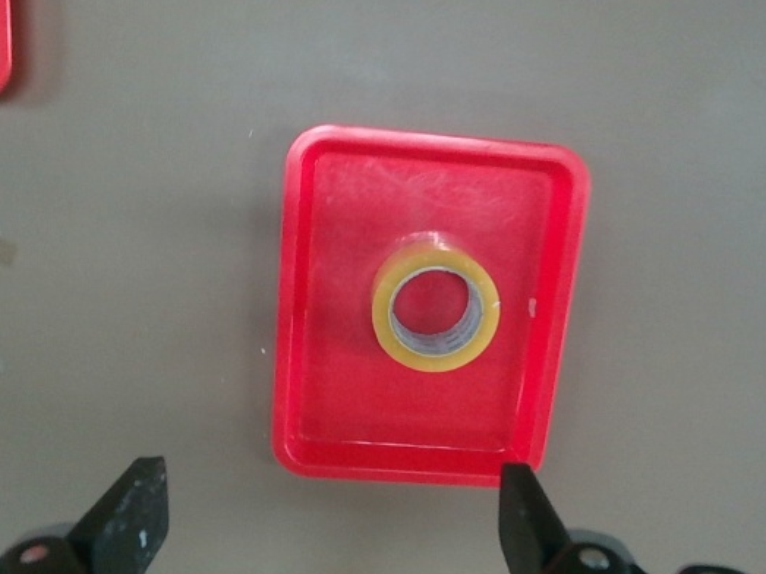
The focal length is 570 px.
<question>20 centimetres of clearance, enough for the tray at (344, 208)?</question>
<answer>no</answer>
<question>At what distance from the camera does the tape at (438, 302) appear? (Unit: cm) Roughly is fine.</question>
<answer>Close to 55 centimetres.</answer>
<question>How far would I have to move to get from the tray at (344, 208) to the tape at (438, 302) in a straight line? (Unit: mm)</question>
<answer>Estimated: 127 millimetres.</answer>
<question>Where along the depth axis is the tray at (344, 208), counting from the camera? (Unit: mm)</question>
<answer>Estimated at 522 millimetres.</answer>
